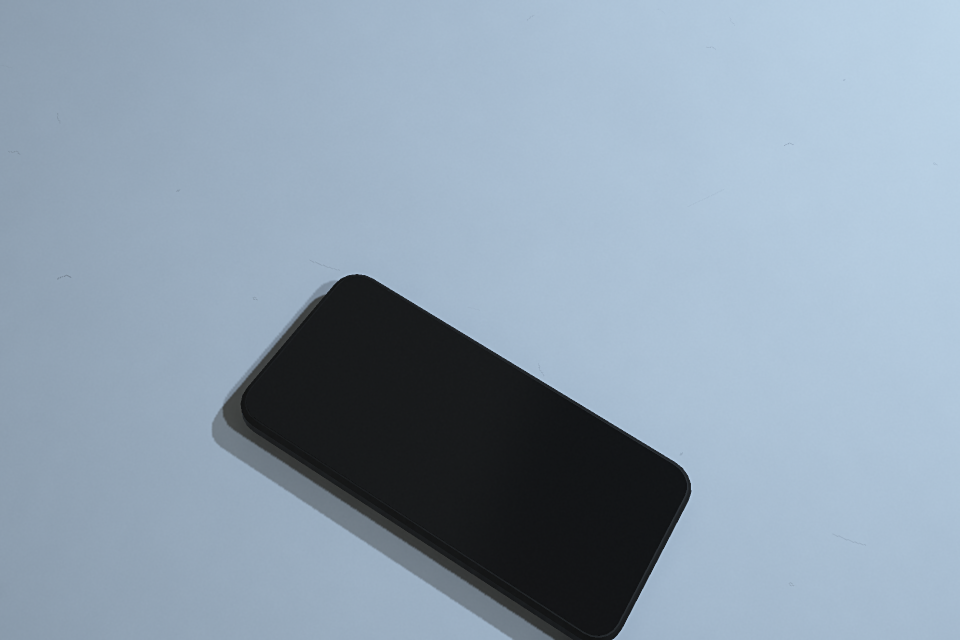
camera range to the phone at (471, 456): 32 centimetres
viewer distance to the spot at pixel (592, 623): 30 centimetres
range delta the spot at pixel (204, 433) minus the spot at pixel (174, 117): -6 centimetres
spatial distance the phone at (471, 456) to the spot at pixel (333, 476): 4 centimetres
